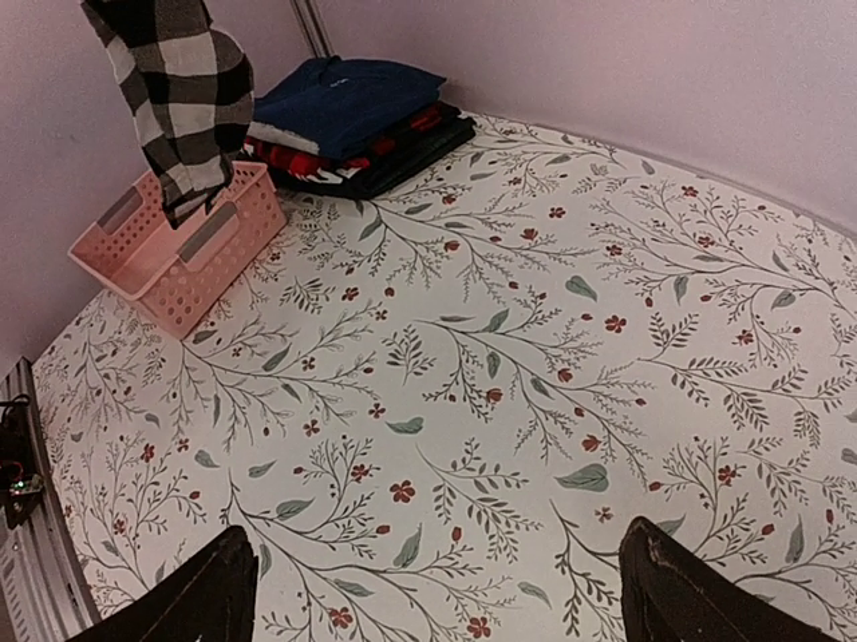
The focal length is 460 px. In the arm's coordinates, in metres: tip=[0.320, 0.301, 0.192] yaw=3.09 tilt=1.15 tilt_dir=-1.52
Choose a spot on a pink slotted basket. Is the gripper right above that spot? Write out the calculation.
Pink slotted basket: pixel (174, 273)
Spot straight below the gripper: (507, 601)
Offset right in the picture ~ -0.284 m
Offset up in the picture ~ 0.274 m
Picture right, in the arm's axes = (cos(yaw), sin(yaw)) = (cos(3.09), sin(3.09)) = (-0.999, 0.052)
Picture up, in the arm's axes = (-sin(yaw), cos(yaw)) = (-0.052, -0.999)
Move = offset right * picture right + offset up * picture up = -0.284 * (-0.999, 0.052) + 0.274 * (-0.052, -0.999) = (0.269, -0.288) m
Target = tip + move = (0.320, 0.301) + (0.269, -0.288) = (0.589, 0.013) m
Distance to move = sqrt(0.269**2 + (-0.288)**2) = 0.394 m
Lined up (within 0.02 m)? 0.394 >= 0.02, so no
